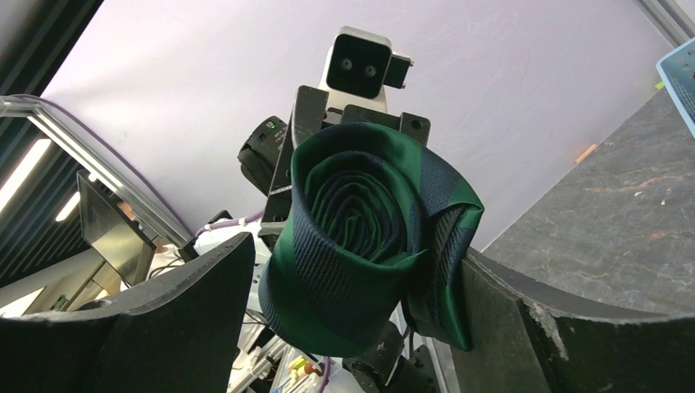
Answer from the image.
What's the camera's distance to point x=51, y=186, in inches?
Roughly 129.2 inches.
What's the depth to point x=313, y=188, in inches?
5.8 inches from the camera.
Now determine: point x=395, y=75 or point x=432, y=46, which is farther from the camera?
My answer is point x=432, y=46.
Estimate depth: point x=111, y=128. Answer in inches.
Depth: 31.3 inches.
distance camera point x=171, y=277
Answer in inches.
It's roughly 3.7 inches from the lens.
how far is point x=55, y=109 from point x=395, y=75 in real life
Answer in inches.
Somewhere around 34.2 inches.
